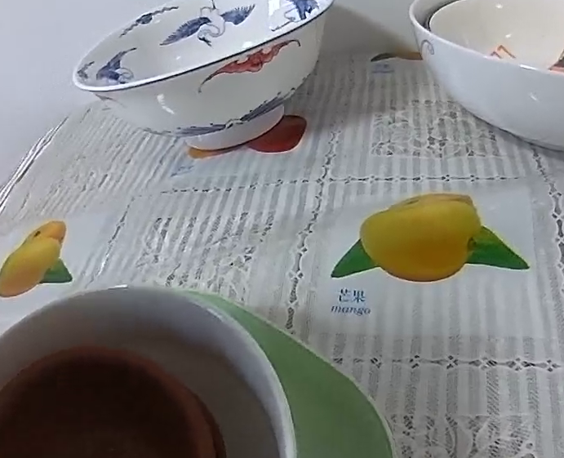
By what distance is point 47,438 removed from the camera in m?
0.120

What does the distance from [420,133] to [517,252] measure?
4.49 inches

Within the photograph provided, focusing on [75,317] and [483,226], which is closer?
[75,317]

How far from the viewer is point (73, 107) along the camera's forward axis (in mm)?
491

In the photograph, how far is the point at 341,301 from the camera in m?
0.215

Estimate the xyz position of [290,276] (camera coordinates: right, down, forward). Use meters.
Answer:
(0.004, 0.022, 0.232)

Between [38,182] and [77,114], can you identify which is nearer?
[38,182]

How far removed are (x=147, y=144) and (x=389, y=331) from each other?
10.00 inches

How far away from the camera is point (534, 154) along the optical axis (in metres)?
0.269

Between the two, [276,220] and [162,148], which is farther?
[162,148]

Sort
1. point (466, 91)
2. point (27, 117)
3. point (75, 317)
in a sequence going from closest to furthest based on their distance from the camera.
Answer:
point (75, 317) < point (466, 91) < point (27, 117)

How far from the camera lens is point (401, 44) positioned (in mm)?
399

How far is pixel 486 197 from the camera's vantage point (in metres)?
0.237

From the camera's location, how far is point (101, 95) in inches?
11.08

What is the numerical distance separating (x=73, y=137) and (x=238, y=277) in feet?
0.912

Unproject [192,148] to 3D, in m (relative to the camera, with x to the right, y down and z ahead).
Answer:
(-0.063, -0.059, 0.355)

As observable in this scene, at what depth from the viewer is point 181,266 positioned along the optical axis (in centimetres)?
26.0

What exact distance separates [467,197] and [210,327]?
6.20 inches

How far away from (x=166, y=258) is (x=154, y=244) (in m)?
0.016

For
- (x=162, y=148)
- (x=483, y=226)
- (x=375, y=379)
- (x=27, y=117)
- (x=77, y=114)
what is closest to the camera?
(x=375, y=379)

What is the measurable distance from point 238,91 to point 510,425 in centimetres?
21.9

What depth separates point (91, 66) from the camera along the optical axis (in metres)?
0.331

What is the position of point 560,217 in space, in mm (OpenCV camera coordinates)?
(133, -12, 218)
